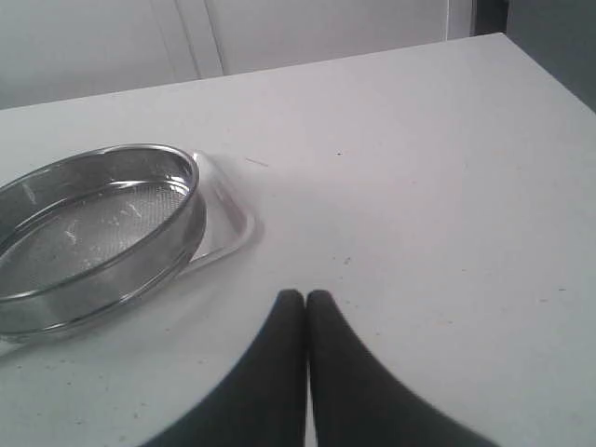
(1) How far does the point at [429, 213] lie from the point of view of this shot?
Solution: Approximately 38.1 cm.
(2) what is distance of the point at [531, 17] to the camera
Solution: Approximately 82.6 cm.
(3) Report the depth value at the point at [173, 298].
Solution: Approximately 35.1 cm.
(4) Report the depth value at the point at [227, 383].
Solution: Approximately 7.5 cm.
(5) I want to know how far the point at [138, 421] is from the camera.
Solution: Approximately 27.7 cm.
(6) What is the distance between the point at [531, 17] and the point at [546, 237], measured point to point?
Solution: Approximately 64.7 cm.
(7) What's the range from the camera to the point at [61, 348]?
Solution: Approximately 33.0 cm.
